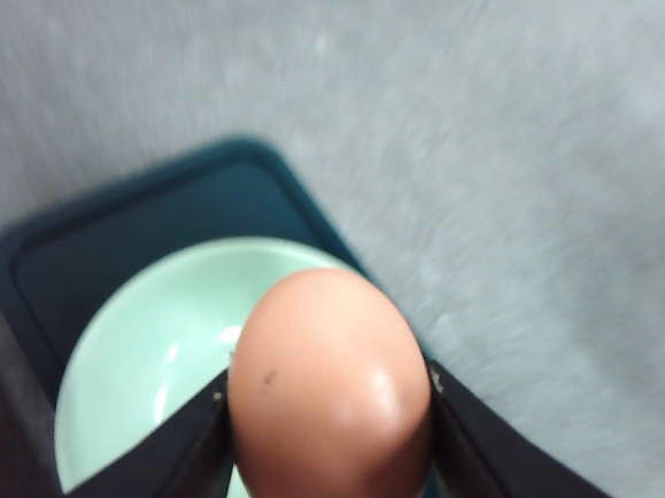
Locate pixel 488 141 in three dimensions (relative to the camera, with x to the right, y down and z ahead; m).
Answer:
(0.110, -0.076, 0.369)

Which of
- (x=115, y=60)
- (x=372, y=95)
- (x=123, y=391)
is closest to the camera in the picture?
(x=123, y=391)

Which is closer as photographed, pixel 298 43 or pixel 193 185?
pixel 193 185

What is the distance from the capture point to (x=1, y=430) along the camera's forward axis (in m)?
0.227

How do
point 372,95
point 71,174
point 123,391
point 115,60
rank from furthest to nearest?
point 372,95 > point 115,60 > point 71,174 > point 123,391

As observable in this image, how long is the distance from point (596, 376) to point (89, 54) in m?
0.363

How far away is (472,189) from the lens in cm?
34.7

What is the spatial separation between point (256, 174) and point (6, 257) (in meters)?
0.134

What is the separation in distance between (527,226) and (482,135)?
0.073 meters

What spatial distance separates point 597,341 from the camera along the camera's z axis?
0.321 meters

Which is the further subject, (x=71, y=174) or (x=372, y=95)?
(x=372, y=95)

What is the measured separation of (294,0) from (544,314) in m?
0.279

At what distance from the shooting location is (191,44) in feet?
1.130

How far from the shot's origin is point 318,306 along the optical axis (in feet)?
0.366

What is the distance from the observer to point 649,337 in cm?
33.1

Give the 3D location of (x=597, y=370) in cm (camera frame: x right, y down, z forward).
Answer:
(15.9, 7.3, 31.2)

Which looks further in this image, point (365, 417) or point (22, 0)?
point (22, 0)

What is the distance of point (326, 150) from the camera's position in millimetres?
333

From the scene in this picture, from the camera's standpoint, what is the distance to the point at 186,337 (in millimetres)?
238

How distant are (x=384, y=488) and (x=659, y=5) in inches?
22.37

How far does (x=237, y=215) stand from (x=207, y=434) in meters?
0.208

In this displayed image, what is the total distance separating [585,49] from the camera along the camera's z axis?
43.7 centimetres

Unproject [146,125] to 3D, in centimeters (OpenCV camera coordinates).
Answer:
(-10.9, -7.3, 31.0)
